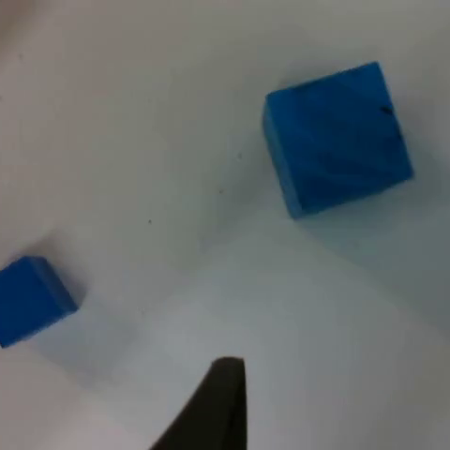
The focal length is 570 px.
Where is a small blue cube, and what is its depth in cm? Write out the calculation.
Pixel: (23, 300)
Opposite edges: (4, 268), (42, 329)
Apparent size = √((42 - 4)² + (329 - 268)²) = 72 px
Physical size ≈ 3.0 cm
Depth = focal length · physical size / apparent size = 570 · 3.0 / 72 = 23.8 cm
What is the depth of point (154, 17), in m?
0.28
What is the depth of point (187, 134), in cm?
27.6
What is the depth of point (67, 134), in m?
0.27
